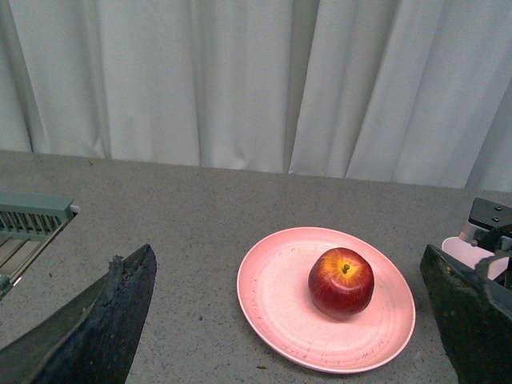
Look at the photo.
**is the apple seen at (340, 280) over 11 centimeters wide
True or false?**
false

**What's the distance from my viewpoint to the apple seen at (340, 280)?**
The camera is 14.5 inches from the apple seen at (340, 280).

